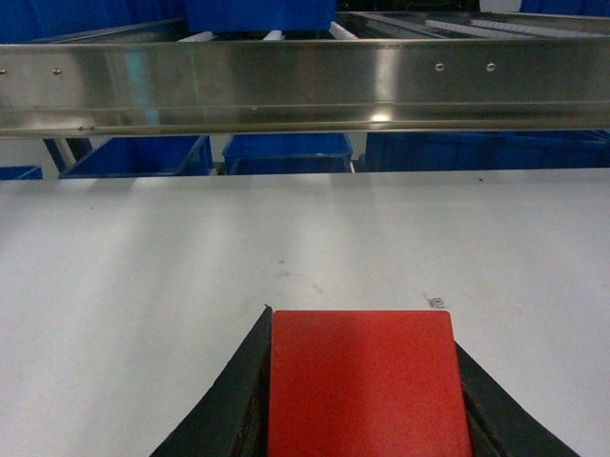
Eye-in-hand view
(1) Kindly provide the distance between the point at (200, 409) and the flat white tabletop at (143, 287).
Options: 65.5 cm | 35.0 cm | 10.0 cm | 18.7 cm
Solution: 35.0 cm
(2) Say the depth of the point at (2, 390).
Options: 57.1 cm | 206.6 cm | 108.6 cm | 30.0 cm
Solution: 30.0 cm
(3) Need depth of the flat white tabletop at (143, 287) from the camera.
Options: 25.6 cm | 57.2 cm | 38.3 cm
Solution: 38.3 cm
(4) How far are the point at (267, 397) and the point at (193, 389) from each other?
Options: 45.2 cm | 26.5 cm
Solution: 26.5 cm
(5) How far away from the viewer does the point at (267, 397) sit?
Options: 10.0 cm | 15.0 cm | 6.7 cm | 4.5 cm
Solution: 6.7 cm
(6) I need the actual distance from the small bright red magnetic block at (366, 381) to the point at (467, 418), not the on-screen one.
Solution: 1.8 cm
